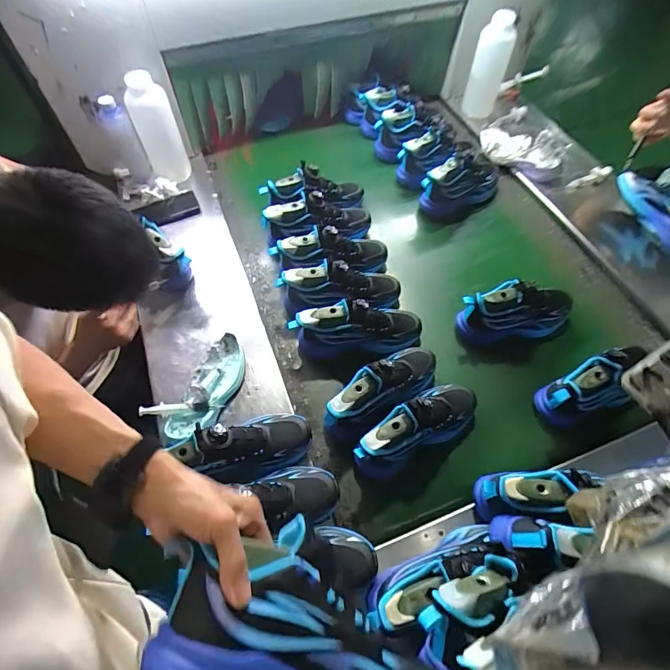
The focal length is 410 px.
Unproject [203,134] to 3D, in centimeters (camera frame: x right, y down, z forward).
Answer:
(-40.9, -62.1, 125.7)

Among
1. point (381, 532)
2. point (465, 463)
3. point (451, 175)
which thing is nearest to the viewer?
point (381, 532)

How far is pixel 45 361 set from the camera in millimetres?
366

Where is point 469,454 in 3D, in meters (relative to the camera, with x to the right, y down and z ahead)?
(0.266, 0.238, 0.805)

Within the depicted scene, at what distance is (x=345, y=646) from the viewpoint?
33.2cm

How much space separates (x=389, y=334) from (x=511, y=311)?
9.36 inches

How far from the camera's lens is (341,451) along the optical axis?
2.408 ft

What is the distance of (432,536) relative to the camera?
0.64 meters

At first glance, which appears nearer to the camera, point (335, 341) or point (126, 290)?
point (126, 290)

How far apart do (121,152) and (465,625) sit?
119.3 cm

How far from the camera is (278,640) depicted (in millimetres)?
321

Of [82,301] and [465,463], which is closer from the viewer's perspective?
[82,301]

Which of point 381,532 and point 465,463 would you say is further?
point 465,463

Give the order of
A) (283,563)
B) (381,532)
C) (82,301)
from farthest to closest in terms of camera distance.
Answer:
1. (381,532)
2. (82,301)
3. (283,563)

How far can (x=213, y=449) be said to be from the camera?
590 mm

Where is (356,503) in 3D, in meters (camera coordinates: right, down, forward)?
(0.036, 0.287, 0.690)

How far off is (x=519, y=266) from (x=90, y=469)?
893mm

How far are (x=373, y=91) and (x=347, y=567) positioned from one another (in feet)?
3.65

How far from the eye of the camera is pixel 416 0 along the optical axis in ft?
3.19

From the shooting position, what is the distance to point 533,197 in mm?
1020

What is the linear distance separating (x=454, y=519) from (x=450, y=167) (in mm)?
740

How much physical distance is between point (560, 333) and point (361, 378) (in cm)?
48.2

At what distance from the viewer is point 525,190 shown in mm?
1033
